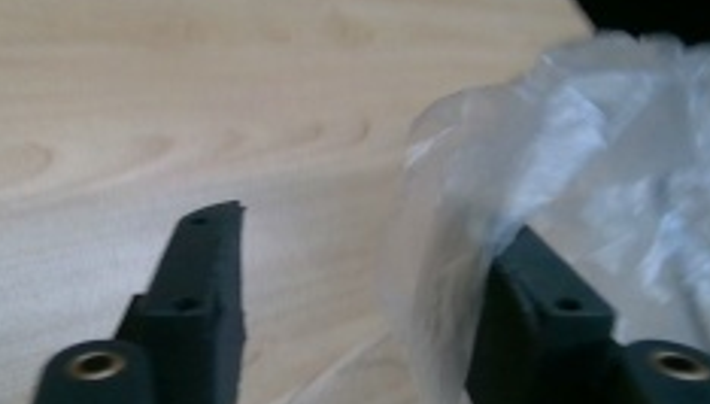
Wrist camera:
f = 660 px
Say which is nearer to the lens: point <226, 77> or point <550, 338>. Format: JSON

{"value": "point <550, 338>"}

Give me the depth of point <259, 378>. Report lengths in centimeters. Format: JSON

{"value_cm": 23.2}

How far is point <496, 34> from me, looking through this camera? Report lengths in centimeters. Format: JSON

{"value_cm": 49.5}

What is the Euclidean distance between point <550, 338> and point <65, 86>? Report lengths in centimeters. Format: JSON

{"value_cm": 22.4}

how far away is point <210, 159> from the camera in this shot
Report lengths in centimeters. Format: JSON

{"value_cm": 27.0}

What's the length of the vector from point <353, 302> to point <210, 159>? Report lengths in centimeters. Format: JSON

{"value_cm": 8.4}

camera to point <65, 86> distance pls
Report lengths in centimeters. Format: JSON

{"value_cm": 24.5}

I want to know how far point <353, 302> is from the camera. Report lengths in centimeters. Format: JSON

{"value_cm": 27.7}

